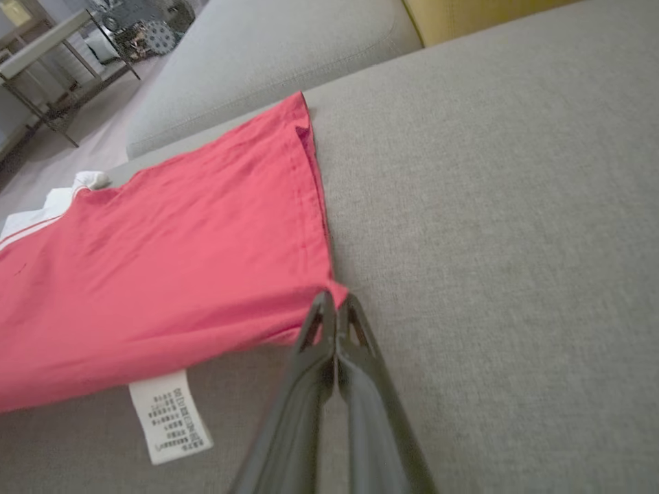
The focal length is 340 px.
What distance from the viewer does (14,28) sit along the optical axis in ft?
7.626

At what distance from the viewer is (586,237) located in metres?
0.165

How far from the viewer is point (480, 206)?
0.196 m

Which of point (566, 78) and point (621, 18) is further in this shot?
point (621, 18)

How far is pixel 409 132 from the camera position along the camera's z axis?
26.0 centimetres

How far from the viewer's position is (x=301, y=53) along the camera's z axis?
21.48 inches

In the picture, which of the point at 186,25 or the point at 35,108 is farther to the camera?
the point at 186,25

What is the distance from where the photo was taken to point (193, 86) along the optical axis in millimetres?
611

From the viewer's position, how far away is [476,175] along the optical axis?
0.211 m

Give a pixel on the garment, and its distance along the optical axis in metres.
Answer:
[222, 261], 0.228 metres

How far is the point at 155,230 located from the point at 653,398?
32.9cm

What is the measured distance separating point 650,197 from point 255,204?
0.771 ft

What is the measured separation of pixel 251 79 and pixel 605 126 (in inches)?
19.65

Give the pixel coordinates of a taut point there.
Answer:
(333, 298)

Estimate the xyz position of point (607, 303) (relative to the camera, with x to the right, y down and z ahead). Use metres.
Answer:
(0.123, 0.025, 0.145)

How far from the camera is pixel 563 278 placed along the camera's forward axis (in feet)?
0.515

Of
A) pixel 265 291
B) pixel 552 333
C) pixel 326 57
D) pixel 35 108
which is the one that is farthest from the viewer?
pixel 35 108

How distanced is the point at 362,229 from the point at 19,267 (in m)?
0.367

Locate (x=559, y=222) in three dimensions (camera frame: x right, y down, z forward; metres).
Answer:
(0.119, -0.013, 0.174)
